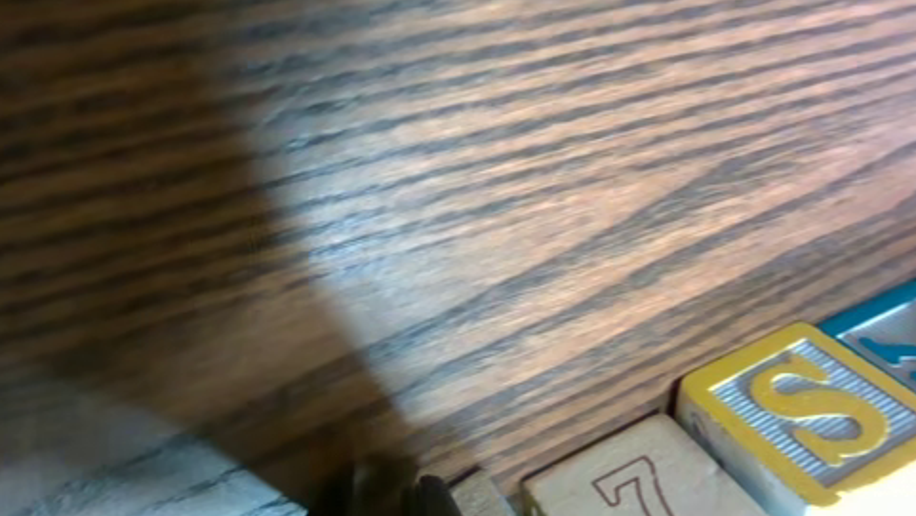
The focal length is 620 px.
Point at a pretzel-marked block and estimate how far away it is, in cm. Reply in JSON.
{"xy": [840, 450], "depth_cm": 9.6}
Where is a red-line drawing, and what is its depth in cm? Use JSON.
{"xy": [633, 473], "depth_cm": 10.8}
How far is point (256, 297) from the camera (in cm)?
6.9
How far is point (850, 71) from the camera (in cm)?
8.2
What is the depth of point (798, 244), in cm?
10.1
